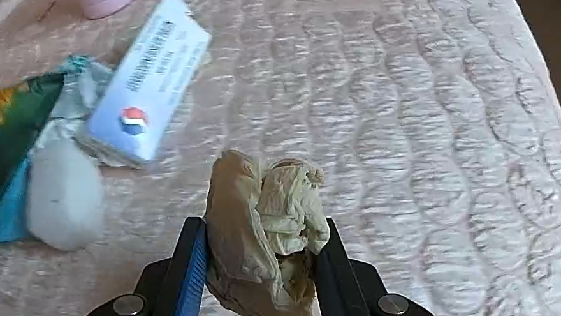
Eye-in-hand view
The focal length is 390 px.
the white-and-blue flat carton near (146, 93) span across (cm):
5
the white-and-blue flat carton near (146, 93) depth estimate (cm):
24
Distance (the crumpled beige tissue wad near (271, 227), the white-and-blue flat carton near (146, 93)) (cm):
17
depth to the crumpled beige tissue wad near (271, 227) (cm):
10
